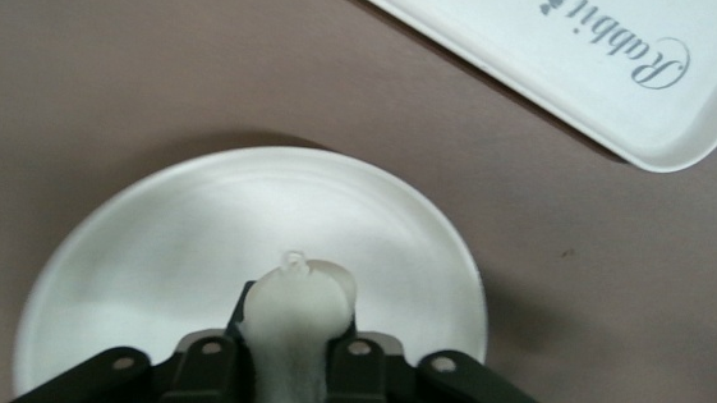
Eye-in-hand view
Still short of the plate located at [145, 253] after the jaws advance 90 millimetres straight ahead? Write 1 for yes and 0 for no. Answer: 0
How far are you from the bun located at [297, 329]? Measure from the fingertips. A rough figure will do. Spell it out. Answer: Forty-six millimetres
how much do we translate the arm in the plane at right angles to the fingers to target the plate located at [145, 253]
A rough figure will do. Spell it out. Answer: Left sixty-six millimetres; up twelve millimetres
